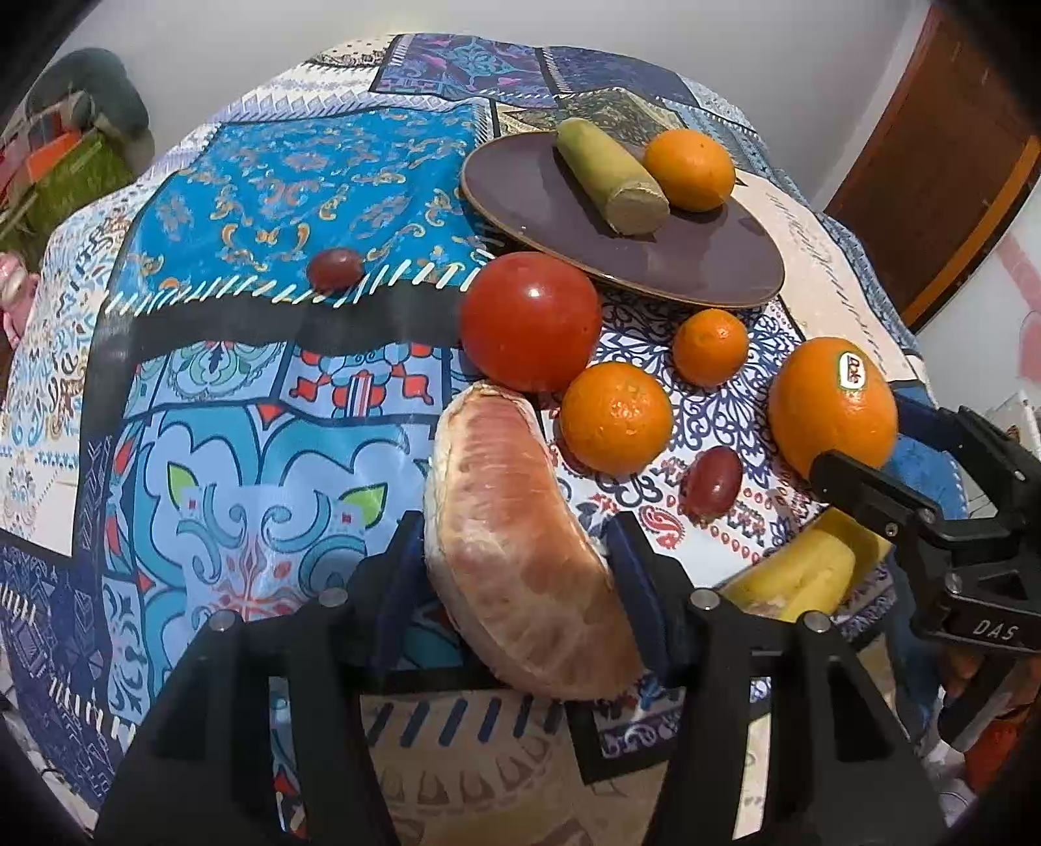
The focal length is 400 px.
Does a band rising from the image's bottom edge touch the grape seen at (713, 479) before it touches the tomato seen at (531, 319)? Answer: yes
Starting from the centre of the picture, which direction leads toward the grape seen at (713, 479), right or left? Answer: right
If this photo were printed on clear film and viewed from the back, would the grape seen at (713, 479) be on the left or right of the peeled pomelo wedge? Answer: left
